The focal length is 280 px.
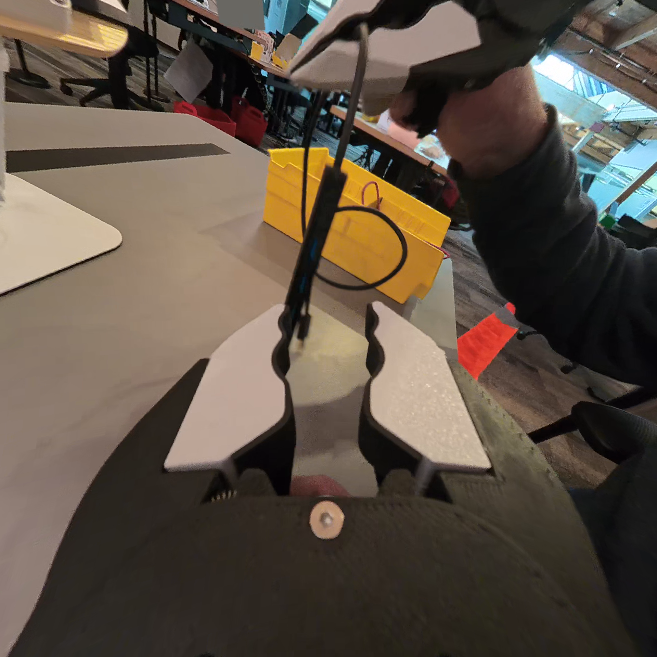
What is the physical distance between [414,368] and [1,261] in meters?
0.332

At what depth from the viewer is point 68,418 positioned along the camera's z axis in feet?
0.569

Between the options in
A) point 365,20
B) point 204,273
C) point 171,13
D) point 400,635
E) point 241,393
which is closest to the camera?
point 400,635

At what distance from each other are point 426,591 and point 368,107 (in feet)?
0.787

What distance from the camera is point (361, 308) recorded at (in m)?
0.384

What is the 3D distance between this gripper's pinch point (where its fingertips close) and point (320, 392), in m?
0.137

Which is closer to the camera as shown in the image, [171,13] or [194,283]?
[194,283]

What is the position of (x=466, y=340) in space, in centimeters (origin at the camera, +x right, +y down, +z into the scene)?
(69.6, 6.3, 138.9)

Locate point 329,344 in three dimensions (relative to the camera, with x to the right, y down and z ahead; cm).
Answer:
(0.1, 1.8, 31.1)

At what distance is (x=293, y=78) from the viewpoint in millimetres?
154

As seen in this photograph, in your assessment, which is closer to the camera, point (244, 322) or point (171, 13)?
point (244, 322)

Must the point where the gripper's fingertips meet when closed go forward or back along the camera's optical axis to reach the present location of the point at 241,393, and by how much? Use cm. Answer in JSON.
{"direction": "back", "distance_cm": 6.4}

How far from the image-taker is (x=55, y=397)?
0.178 m

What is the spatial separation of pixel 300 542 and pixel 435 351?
0.228ft

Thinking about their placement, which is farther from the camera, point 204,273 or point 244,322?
point 204,273

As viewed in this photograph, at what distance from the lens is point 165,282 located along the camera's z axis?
0.922 ft

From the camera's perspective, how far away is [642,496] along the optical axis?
0.207 m

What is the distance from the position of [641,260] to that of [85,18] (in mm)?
535

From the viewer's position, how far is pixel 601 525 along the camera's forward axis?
219mm

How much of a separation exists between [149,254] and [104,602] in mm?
330

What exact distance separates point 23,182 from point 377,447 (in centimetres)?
45.0

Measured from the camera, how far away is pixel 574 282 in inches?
11.29

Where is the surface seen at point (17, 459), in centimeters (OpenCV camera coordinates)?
(-17.1, 7.2, 15.2)

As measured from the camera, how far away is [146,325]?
23.9 centimetres

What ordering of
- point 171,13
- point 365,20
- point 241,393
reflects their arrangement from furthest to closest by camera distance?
point 171,13 > point 365,20 > point 241,393

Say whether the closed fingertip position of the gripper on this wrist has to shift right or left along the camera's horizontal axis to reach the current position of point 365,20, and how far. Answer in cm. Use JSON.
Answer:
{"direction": "right", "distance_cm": 2.0}

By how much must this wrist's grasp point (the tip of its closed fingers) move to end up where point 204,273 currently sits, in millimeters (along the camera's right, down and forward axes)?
(-141, -52, 169)
